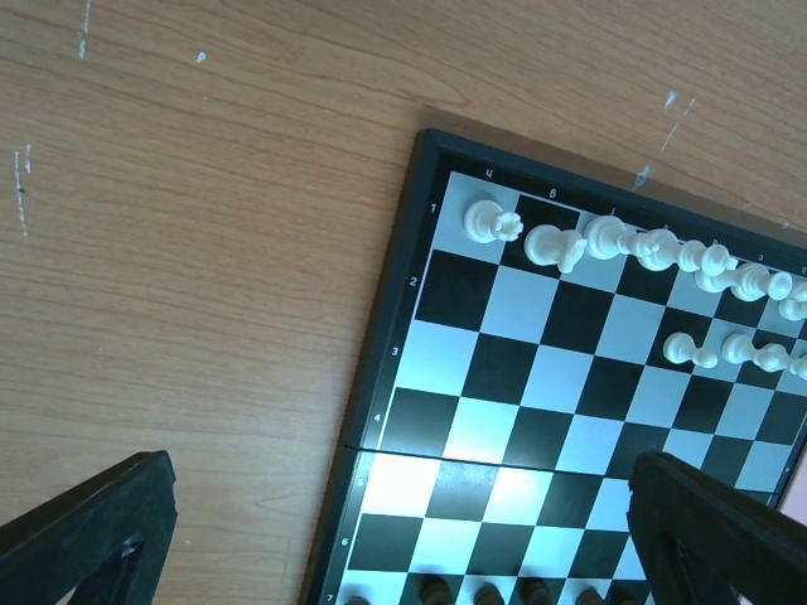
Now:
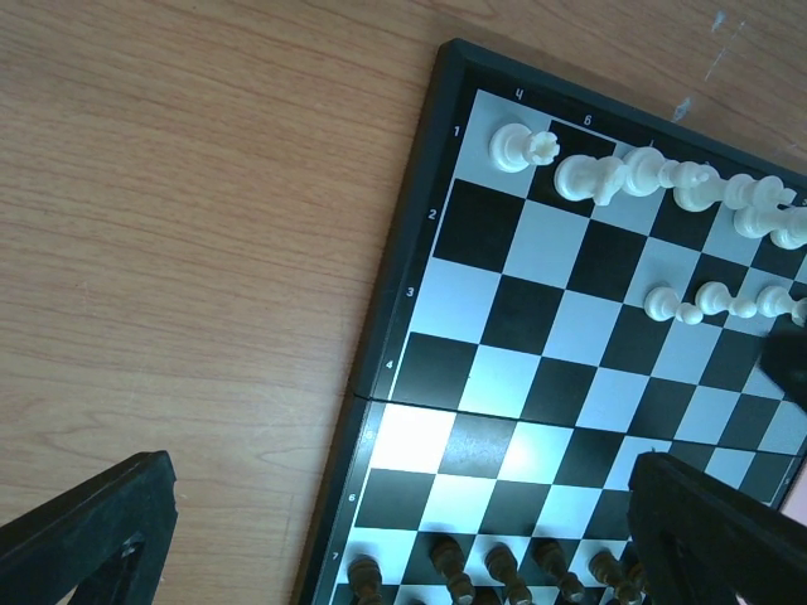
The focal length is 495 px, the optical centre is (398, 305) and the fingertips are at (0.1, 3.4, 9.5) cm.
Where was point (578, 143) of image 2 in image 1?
[544, 214]
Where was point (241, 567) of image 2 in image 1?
out of view
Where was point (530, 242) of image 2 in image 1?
[504, 303]
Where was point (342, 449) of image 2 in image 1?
[335, 495]
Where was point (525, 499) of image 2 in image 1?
[510, 540]
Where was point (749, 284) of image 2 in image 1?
[713, 333]
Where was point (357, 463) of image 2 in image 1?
[349, 509]
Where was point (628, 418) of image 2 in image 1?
[606, 461]
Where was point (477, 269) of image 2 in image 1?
[456, 328]
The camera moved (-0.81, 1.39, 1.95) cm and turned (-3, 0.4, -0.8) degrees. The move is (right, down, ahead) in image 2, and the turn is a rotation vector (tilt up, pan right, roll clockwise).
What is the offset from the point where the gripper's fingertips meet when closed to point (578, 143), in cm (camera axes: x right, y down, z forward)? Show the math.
Match in image 1: (544, 214)
Lens distortion: small
Corrected for the turn = (544, 214) rotated by (3, -0.4, 0.8) degrees = (543, 189)
Parallax in y = 189 - 143 = 46 px
Pixels from centre = 189 - 305 = -116 px
Depth = (focal length · move down - pixels from centre · move ahead) / parallax = (495 · 1.39 - (-116) · 1.95) / 46 = (688.05 - (-226.2)) / 46 = 914.25 / 46 = 19.9 cm
Right of the camera = (x - centre x) · depth / focal length = (578 - 398) · 19.9 / 495 = 7.2 cm
Down from the camera = (y - centre y) · depth / focal length = (143 - 305) · 19.9 / 495 = -6.5 cm
Offset = (right, down, depth) - fingertips = (7.2, -6.5, 19.9) - (0.1, 3.4, 9.5) = (7.1, -9.9, 10.4) cm
If I closed now, would that point be between the fingertips? no
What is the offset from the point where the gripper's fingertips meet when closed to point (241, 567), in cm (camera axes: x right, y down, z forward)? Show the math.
Match in image 1: out of view, so can't triangulate
Estimated depth ≈ 23.4 cm
Right of the camera ≈ -7.5 cm
Down from the camera ≈ 12.6 cm
Offset = (right, down, depth) - fingertips = (-7.5, 12.6, 23.4) - (0.1, 3.4, 9.5) = (-7.6, 9.2, 13.9) cm
If I closed now, would that point be between the fingertips? no
